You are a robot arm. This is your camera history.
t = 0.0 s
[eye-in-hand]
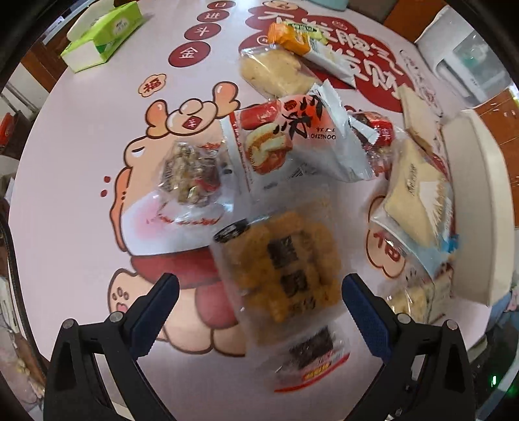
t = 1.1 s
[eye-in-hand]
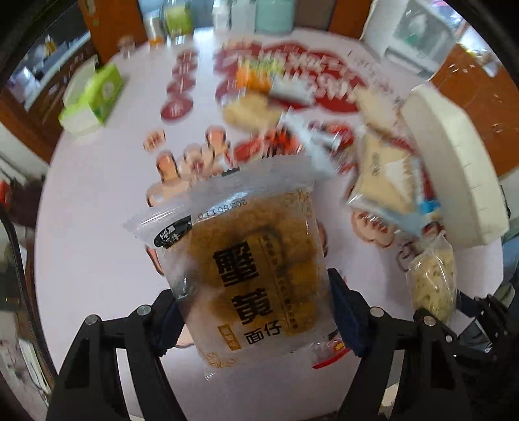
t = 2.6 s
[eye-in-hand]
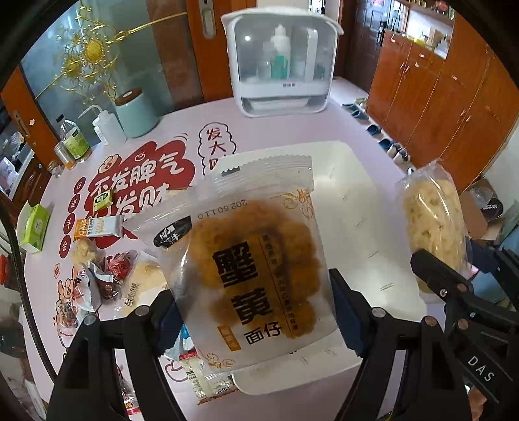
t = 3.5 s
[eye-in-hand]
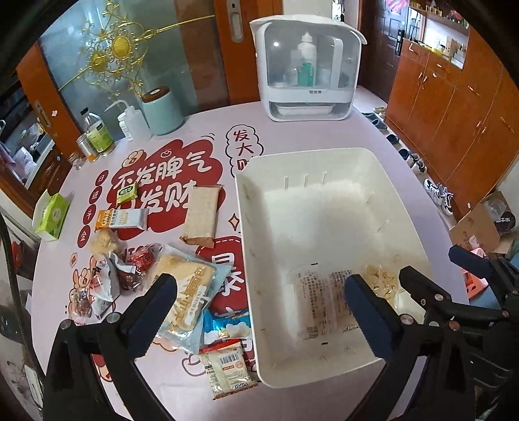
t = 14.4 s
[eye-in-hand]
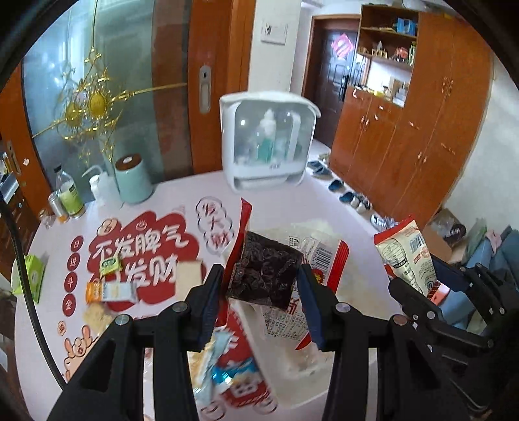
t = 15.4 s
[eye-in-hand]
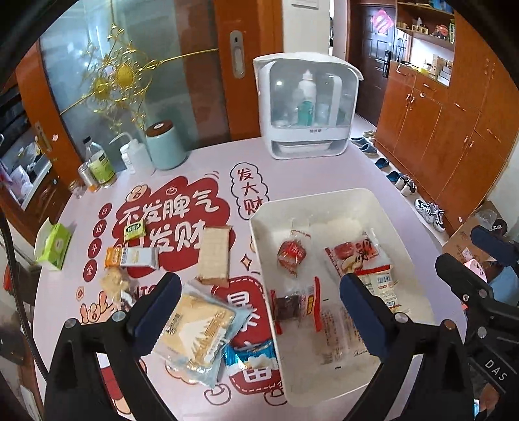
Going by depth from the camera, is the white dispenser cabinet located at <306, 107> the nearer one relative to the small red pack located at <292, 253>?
no
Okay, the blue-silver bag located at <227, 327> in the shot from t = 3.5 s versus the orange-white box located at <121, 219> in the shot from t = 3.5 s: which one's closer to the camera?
the blue-silver bag
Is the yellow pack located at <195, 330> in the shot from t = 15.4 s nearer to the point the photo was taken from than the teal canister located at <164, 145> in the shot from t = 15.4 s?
yes
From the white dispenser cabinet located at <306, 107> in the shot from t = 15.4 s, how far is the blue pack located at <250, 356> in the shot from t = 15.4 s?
roughly 0.538 m
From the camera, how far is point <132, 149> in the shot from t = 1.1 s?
roughly 0.211 m
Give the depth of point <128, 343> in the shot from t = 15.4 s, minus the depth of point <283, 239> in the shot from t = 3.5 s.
-0.260 m
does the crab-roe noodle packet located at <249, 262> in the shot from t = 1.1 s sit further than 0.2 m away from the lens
no
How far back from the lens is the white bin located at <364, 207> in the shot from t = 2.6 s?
roughly 0.281 m
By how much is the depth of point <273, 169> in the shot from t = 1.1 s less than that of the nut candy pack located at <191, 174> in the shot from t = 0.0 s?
0.036 m
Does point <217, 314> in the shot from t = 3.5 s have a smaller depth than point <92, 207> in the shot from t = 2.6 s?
yes
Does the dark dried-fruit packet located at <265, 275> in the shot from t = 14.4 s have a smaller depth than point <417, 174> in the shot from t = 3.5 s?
yes
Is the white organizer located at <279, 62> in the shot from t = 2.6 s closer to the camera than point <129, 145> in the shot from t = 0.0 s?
no
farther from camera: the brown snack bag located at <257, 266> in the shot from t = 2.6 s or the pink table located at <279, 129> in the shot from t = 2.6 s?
the pink table
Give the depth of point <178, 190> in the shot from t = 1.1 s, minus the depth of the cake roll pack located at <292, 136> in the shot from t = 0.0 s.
0.077 m
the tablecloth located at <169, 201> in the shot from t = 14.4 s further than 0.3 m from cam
yes
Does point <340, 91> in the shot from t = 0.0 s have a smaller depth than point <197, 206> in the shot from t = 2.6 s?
no
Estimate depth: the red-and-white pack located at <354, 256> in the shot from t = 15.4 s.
roughly 0.307 m
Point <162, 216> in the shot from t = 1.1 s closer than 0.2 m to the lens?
yes
